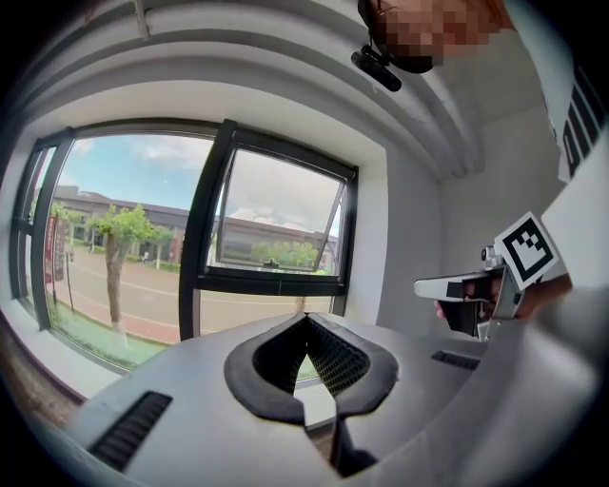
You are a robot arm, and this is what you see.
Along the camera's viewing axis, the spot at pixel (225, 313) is 73 cm out.
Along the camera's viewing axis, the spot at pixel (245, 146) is 72 cm out.
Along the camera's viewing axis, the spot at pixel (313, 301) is 95 cm out.
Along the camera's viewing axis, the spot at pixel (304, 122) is 64 cm out.
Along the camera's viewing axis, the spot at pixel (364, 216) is 87 cm out.
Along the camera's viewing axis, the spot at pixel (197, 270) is 58 cm out.
